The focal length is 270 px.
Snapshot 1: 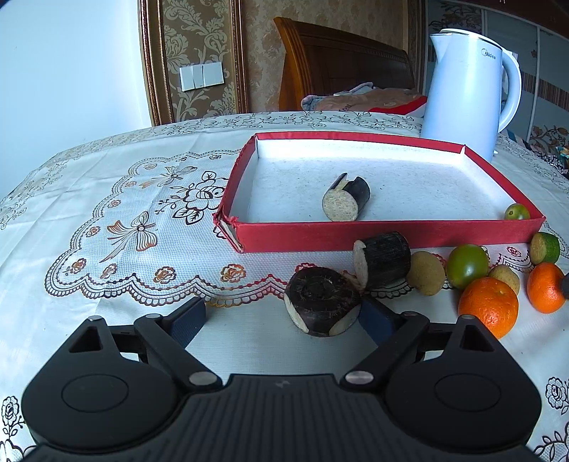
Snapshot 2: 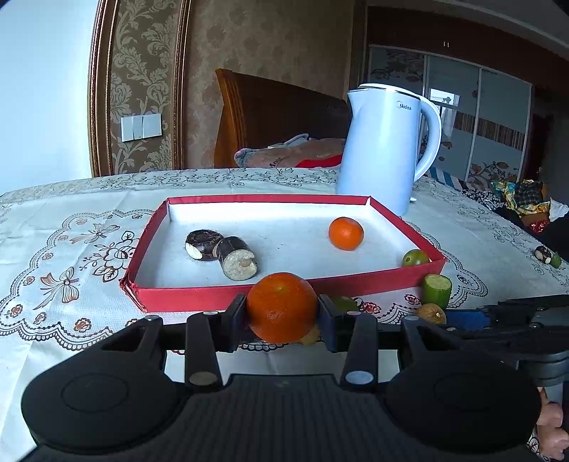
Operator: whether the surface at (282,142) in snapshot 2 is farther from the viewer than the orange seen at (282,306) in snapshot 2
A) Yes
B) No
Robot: A
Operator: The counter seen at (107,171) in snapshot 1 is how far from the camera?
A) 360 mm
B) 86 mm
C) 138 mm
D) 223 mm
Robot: A
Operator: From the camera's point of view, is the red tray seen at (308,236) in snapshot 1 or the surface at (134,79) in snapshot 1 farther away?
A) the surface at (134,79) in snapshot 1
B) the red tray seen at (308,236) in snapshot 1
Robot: A
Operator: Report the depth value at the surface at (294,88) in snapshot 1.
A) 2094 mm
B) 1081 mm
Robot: B
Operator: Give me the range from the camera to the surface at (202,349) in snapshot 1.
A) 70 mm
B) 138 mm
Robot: B
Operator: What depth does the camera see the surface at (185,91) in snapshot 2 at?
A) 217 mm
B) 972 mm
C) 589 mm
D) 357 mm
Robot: B
